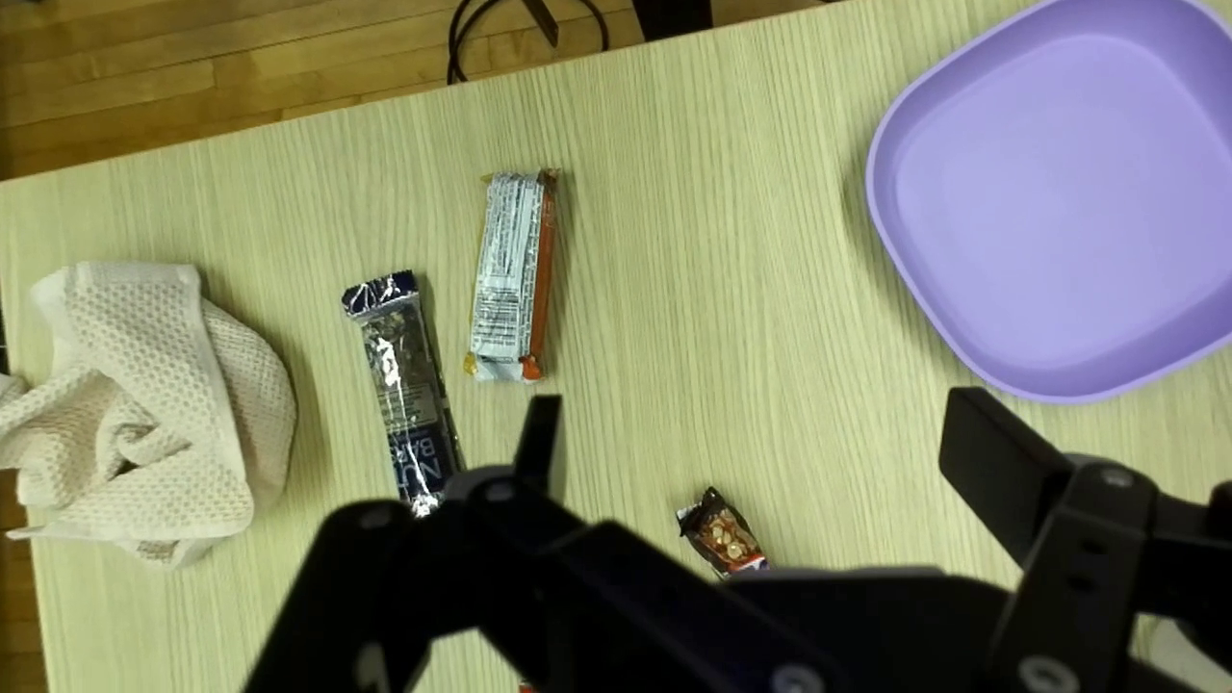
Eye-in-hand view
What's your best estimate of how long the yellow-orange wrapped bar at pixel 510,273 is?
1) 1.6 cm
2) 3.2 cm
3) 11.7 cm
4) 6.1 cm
3)
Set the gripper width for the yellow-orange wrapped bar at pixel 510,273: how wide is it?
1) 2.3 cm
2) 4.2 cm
2)
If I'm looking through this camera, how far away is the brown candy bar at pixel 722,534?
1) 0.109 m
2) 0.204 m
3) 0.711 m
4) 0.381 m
4)
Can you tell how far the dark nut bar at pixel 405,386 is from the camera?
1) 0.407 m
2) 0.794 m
1)
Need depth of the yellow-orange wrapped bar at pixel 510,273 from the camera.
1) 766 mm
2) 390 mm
2)
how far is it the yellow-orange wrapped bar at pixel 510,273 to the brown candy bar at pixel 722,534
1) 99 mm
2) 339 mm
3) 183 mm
3)
